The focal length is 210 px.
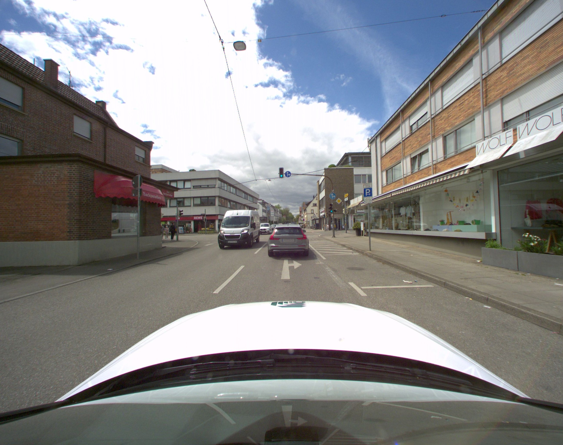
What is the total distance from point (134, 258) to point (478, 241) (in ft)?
45.5

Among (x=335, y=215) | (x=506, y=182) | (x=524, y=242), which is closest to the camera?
(x=524, y=242)

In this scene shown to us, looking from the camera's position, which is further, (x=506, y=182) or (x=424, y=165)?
(x=424, y=165)

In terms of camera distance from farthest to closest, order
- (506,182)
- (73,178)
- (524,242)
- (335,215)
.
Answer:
(335,215) → (73,178) → (506,182) → (524,242)

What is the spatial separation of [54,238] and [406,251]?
46.9 ft

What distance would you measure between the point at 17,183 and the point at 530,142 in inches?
656

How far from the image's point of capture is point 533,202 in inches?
255

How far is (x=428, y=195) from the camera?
424 inches

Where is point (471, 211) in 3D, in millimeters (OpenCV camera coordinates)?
(7678, -409, 8719)

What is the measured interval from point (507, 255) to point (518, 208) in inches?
76.4

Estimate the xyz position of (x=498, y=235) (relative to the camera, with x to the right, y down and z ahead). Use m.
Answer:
(6.63, 0.43, 6.55)

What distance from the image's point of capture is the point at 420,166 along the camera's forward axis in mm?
14420

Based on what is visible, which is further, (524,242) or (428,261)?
(428,261)

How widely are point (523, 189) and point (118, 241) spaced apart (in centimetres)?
1573

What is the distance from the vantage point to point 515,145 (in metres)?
5.46

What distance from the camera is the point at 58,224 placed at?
8.20 meters

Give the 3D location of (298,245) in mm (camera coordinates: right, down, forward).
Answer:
(523, 983, 8700)

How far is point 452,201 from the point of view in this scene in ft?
31.7

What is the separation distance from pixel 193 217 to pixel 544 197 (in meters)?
44.2

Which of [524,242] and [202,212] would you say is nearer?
[524,242]

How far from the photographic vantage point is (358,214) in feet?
131

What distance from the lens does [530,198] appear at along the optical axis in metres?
6.52

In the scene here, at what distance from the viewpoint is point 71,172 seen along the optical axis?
8.24 m
